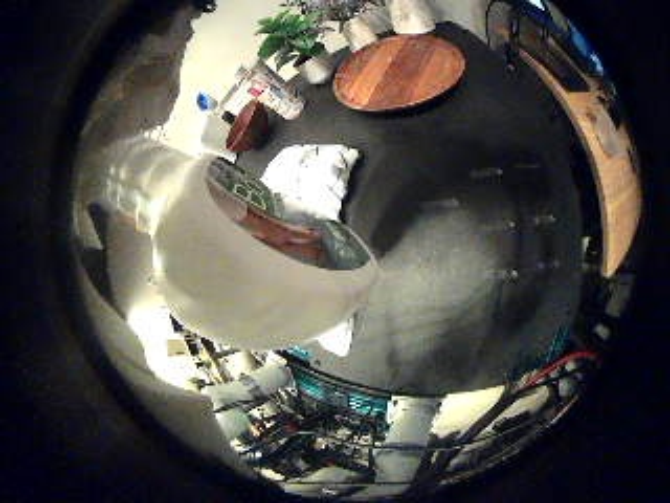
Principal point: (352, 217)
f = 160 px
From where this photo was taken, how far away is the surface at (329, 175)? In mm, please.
227 mm.
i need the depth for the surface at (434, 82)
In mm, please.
185 mm.
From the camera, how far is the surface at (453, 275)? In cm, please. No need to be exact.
18 cm.
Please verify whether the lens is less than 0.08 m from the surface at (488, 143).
No.
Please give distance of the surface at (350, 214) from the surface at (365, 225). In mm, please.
32 mm.
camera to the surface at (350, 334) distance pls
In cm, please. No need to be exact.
22 cm.
